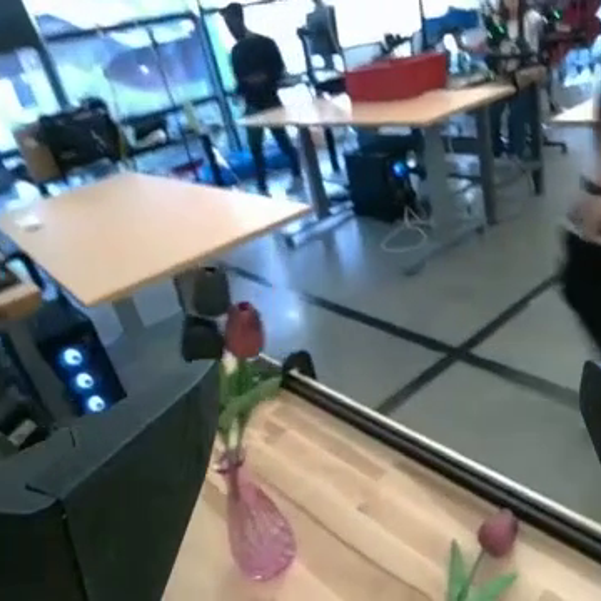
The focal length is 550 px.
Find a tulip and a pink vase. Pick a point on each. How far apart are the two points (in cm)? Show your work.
Tulip: at (244, 336), depth ≈ 42.8 cm
Pink vase: at (259, 528), depth ≈ 56.7 cm
Difference in the image plane ≈ 21.2 cm
Depth difference = 56.7 − 42.8 = 13.9 cm
Distance = √(difference in the image plane² + depth difference²) = √(21.2² + 13.9²) = 25.4 cm
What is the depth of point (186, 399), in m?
0.088
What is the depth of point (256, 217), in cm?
173.6
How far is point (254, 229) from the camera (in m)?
1.632
